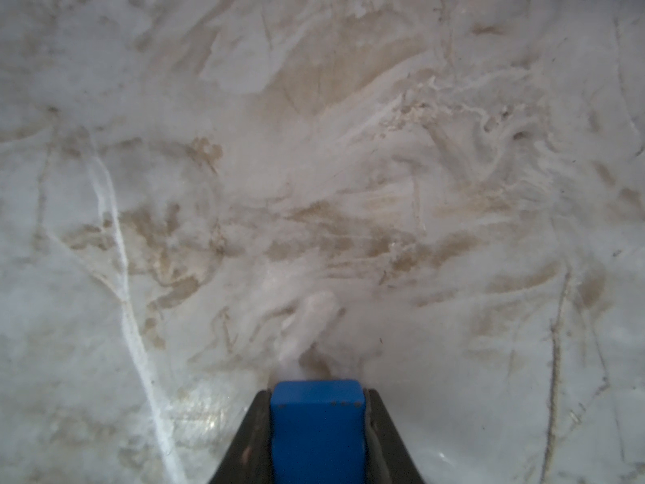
How far away does the blue block seen at (319, 422) sit from the point where this was shot?
1: 122 millimeters
2: 80 millimeters
3: 53 millimeters
4: 35 millimeters
2
How far away does the surface at (255, 272) sit from the point where this was shot?
1: 101 millimeters
2: 207 millimeters
3: 49 millimeters
4: 24 millimeters
1
How far away does the surface at (456, 365) sit from the point where this was shot?
1: 154 millimeters
2: 242 millimeters
3: 97 millimeters
4: 383 millimeters
3
How far away does the surface at (538, 437) sit from the point where this was shot?
1: 134 millimeters
2: 190 millimeters
3: 95 millimeters
3
How far away does the surface at (626, 208) sit from the point where this was shot?
1: 219 millimeters
2: 101 millimeters
2
How far away does the surface at (12, 54) sit from the point where this was shot?
1: 154 millimeters
2: 75 millimeters
3: 108 millimeters
4: 53 millimeters
3
In this photo, does the surface at (228, 296) lie less than 200 millimeters from the point the shot was taken from?
1: Yes
2: No
1
What is the depth value of the surface at (489, 17)?
1: 106 millimeters
2: 56 millimeters
3: 29 millimeters
4: 15 millimeters
1
